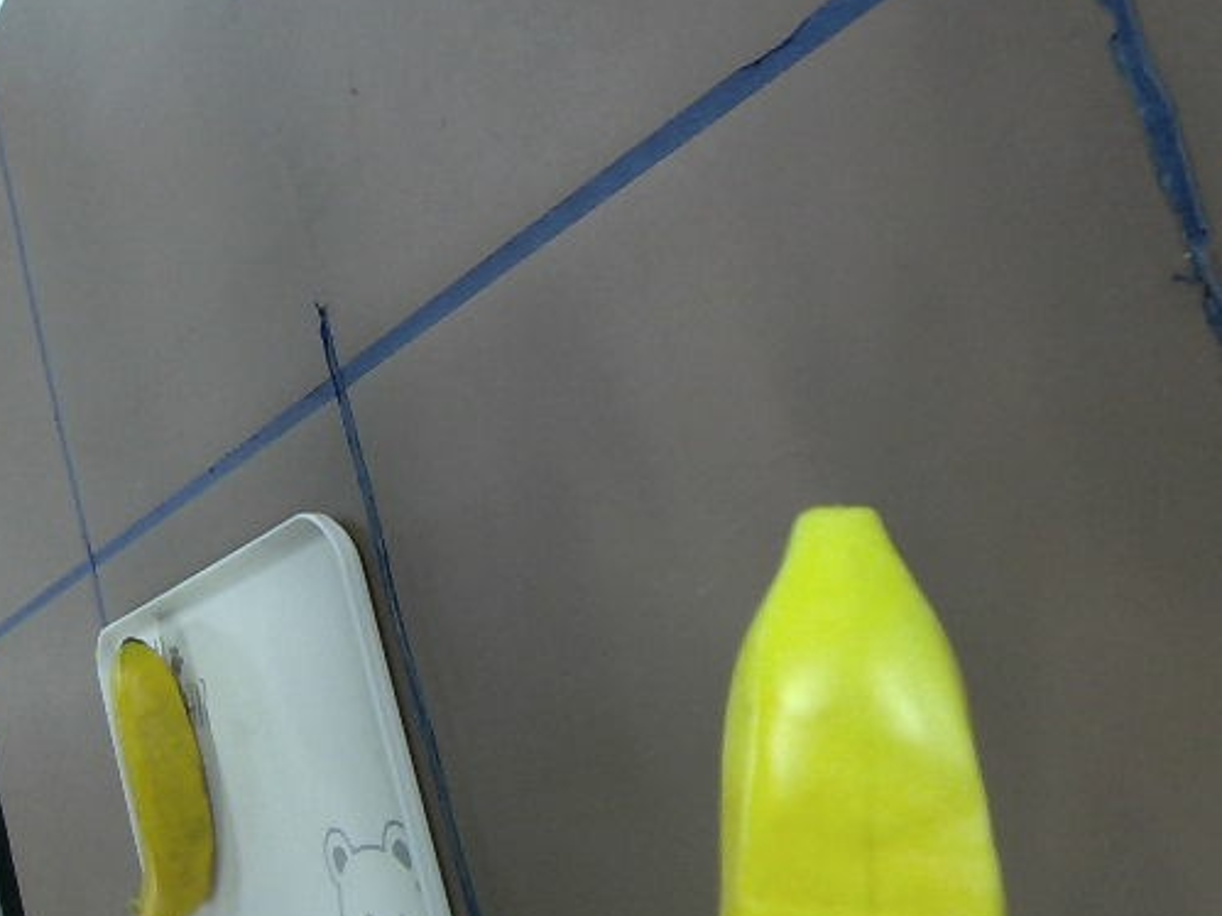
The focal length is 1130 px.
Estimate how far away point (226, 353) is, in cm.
62.3
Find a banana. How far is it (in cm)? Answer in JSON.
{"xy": [160, 753], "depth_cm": 69.4}
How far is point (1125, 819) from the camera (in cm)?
29.4
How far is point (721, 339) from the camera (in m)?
0.372
